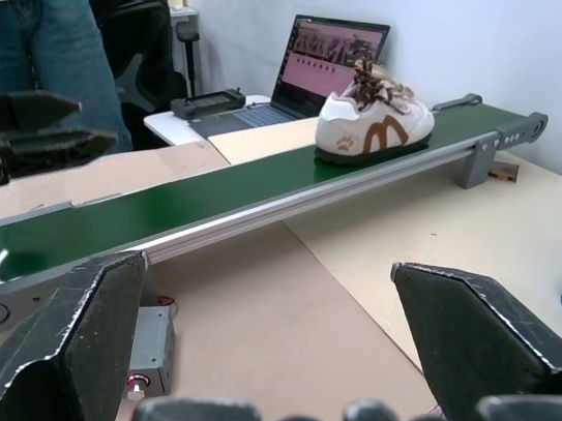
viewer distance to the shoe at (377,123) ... 42.1 cm
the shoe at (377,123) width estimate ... 10.4 cm
